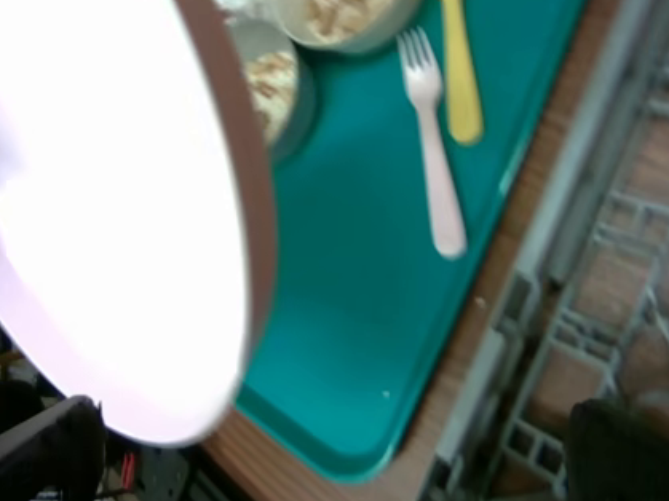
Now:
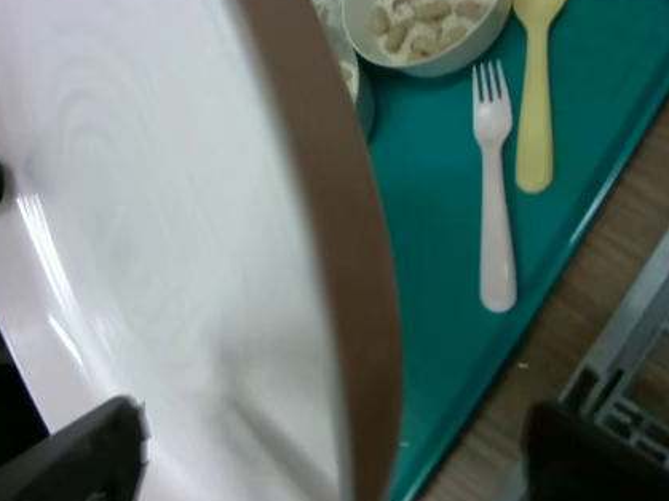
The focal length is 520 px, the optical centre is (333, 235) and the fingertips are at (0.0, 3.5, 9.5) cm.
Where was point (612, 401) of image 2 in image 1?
[558, 314]
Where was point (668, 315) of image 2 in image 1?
[593, 227]
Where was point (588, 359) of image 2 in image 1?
[515, 267]
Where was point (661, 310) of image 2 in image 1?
[581, 221]
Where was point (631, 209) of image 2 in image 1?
[555, 144]
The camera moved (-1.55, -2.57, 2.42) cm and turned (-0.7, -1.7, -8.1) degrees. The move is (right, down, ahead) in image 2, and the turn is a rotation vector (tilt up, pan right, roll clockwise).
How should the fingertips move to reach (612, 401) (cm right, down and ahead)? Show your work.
Same point in image 1: (558, 314)
Lens distortion: small
With the camera's turn undone = (558, 314) rotated by (0.7, 1.7, 8.1) degrees = (563, 341)
Shift in y = 341 - 401 = -60 px
Pixels from centre = 341 - 235 = 106 px
Depth = (focal length × move down - pixels from centre × move ahead) / shift = (520 × (-2.57) - 106 × 2.42) / (-60) = (-1336.4 - 256.52) / (-60) = -1592.92 / (-60) = 26.5 cm
Right of the camera ≈ 14.4 cm
Down from the camera ≈ 8.5 cm
From the fingertips = (right, down, depth) - fingertips = (14.4, 8.5, 26.5) - (0.0, 3.5, 9.5) = (14.4, 5.0, 17.0) cm
Between the fingers? no
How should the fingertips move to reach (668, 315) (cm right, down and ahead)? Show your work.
Same point in image 1: (593, 227)
Lens distortion: small
With the camera's turn undone = (593, 227) rotated by (0.7, 1.7, 8.1) degrees = (611, 259)
Shift in x = 611 - 668 = -57 px
Pixels from centre = 611 - 333 = 278 px
Depth = (focal length × move right - pixels from centre × move ahead) / shift = (520 × (-1.55) - 278 × 2.42) / (-57) = (-806 - 672.76) / (-57) = -1478.76 / (-57) = 25.9 cm
Right of the camera ≈ 16.8 cm
Down from the camera ≈ 4.1 cm
From the fingertips = (right, down, depth) - fingertips = (16.8, 4.1, 25.9) - (0.0, 3.5, 9.5) = (16.8, 0.6, 16.4) cm
Between the fingers? no
